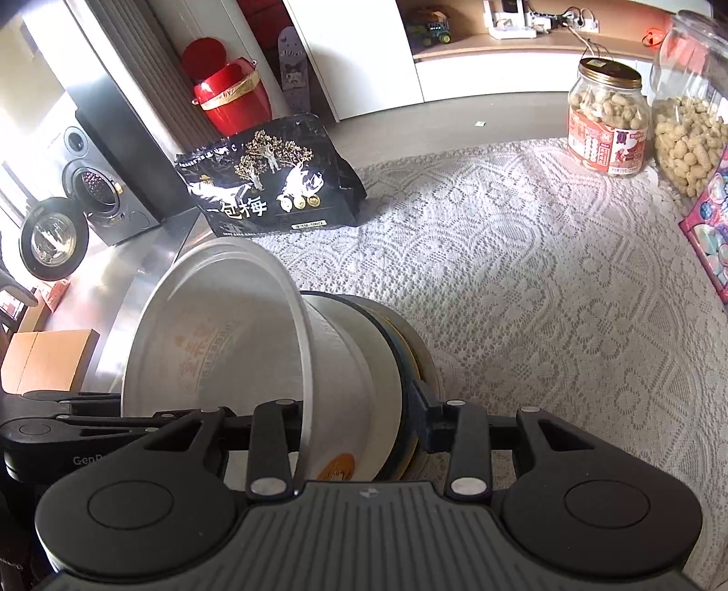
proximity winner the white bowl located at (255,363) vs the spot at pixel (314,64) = the white bowl located at (255,363)
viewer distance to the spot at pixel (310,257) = 16 inches
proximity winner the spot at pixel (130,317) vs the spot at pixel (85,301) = the spot at pixel (130,317)
